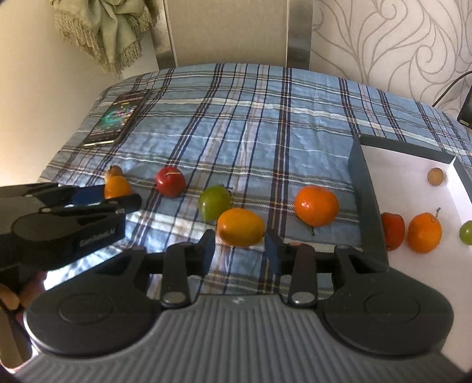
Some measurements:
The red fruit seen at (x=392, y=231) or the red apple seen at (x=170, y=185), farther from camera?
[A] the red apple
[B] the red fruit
A
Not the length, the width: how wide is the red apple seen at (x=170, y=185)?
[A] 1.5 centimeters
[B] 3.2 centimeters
B
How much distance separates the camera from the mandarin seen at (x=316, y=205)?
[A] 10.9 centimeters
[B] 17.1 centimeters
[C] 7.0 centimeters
B
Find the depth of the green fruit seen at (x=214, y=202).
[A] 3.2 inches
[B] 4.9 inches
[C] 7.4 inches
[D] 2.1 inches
C
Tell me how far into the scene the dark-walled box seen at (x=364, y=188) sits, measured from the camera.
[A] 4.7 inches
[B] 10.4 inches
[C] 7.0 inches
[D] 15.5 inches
C
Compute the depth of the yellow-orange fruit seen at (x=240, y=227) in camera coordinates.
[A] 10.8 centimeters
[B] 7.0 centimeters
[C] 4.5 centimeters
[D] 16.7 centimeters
D
